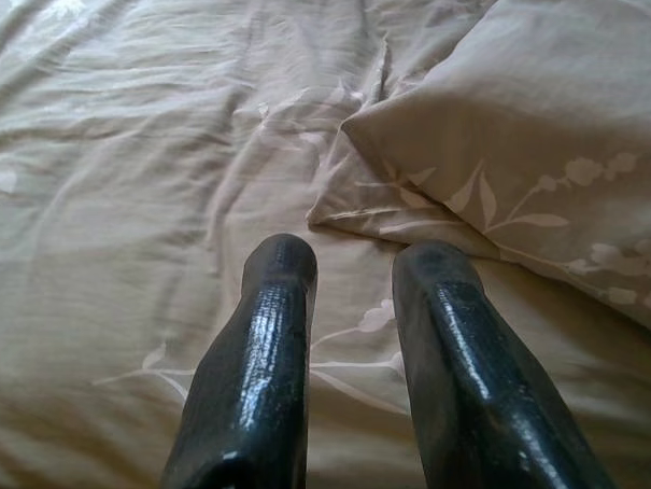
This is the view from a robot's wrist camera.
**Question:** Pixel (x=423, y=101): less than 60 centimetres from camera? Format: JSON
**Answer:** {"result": true}

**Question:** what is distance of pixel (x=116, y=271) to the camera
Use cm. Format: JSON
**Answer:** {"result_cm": 28.1}

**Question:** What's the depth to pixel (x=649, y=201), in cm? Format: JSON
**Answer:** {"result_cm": 20.2}

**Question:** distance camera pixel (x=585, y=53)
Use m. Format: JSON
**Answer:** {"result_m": 0.231}

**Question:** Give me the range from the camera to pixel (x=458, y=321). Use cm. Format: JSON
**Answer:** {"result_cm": 6.6}

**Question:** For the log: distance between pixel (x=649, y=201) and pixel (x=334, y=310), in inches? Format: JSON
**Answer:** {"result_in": 6.6}

